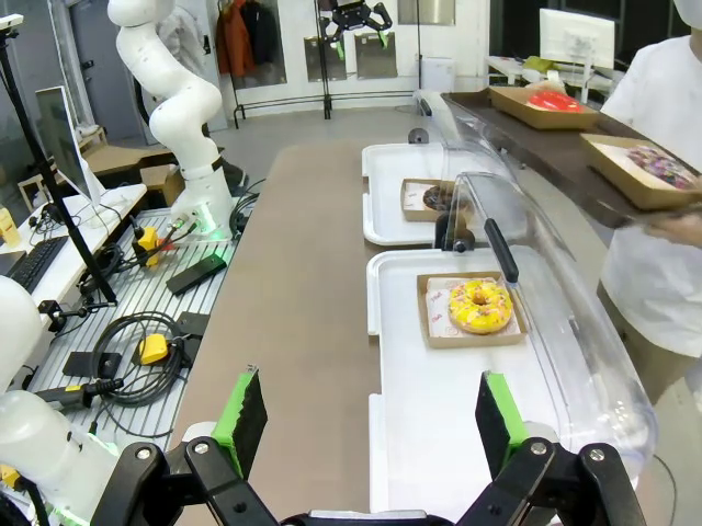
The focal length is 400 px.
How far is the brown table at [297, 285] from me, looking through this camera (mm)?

Close to 656 millimeters.

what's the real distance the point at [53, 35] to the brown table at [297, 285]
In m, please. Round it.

Close to 4.73 meters.

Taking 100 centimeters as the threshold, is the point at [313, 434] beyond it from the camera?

Nope

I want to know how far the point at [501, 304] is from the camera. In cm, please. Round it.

Around 53 centimeters.

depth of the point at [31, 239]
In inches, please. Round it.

Roughly 41 inches.

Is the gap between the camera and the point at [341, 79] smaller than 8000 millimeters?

Yep

